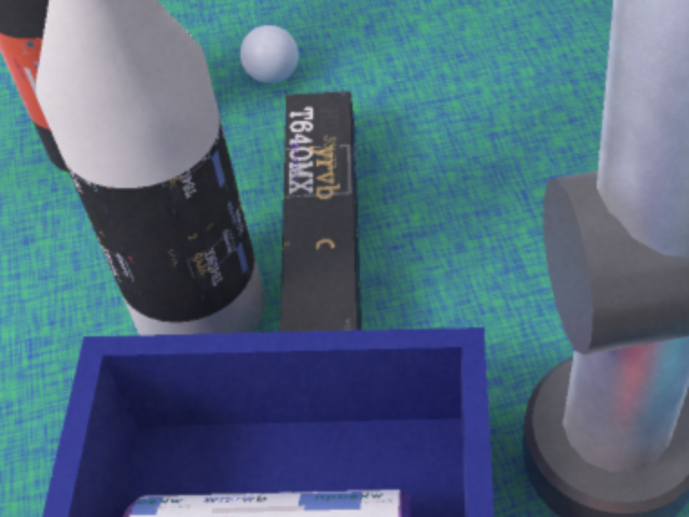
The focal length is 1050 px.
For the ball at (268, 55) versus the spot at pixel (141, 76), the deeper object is the ball at (268, 55).
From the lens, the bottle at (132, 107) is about forty-seven centimetres away.
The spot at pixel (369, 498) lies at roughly fifty centimetres from the camera.
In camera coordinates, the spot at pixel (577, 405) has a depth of forty-nine centimetres.
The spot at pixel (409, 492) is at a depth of fifty-five centimetres.
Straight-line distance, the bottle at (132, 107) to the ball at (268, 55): twenty-seven centimetres.
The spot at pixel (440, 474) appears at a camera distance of fifty-six centimetres.
